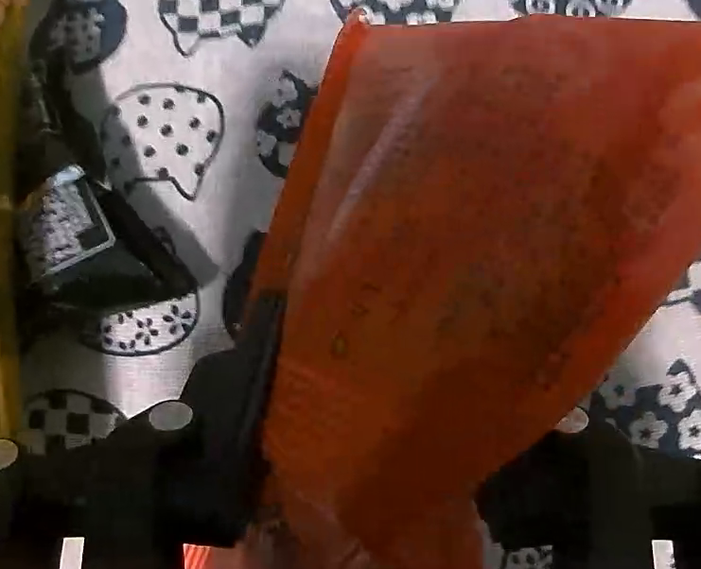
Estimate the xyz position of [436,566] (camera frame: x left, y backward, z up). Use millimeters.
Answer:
(-12, -79, -43)

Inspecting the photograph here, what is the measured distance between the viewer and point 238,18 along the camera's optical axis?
6.33 inches

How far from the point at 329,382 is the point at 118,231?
0.078 m

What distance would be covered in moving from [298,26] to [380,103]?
77 millimetres

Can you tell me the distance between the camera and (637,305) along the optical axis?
0.064 meters

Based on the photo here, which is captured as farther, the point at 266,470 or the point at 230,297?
the point at 230,297

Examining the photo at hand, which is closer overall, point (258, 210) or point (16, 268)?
point (16, 268)

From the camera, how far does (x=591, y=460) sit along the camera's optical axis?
73 millimetres

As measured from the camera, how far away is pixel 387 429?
0.255 ft

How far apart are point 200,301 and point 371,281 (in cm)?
8.3

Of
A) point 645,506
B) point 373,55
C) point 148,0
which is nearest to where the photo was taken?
point 645,506

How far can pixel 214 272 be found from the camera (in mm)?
156

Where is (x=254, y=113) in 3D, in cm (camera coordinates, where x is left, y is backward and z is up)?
(2.8, -15.9, 4.8)

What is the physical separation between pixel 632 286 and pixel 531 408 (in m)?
0.020

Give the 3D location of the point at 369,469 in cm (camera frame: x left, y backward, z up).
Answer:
(-0.2, -7.8, -2.6)

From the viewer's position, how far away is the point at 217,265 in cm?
15.6

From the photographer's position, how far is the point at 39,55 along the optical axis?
166mm

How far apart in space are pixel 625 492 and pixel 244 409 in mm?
54

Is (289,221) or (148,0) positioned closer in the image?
(289,221)

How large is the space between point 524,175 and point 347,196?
0.031 meters

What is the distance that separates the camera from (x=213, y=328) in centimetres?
15.4

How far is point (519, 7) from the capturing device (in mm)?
151

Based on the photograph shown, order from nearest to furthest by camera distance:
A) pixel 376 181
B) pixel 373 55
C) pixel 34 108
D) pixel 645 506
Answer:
pixel 645 506
pixel 376 181
pixel 373 55
pixel 34 108
